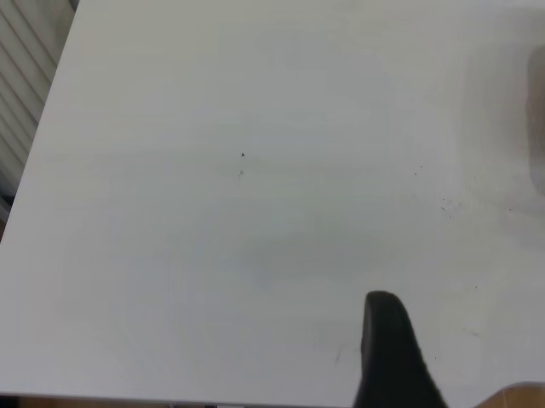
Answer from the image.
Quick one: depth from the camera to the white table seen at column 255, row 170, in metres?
It's 0.501 metres away.
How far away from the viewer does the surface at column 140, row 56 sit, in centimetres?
It's 57.0 centimetres away.
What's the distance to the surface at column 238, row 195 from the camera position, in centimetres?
The camera is 48.9 centimetres from the surface at column 238, row 195.
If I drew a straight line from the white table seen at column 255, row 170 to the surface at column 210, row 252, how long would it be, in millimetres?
They're about 93 millimetres apart.
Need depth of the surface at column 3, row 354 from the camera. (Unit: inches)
I'd estimate 17.0 inches.
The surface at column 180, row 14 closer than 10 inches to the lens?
No
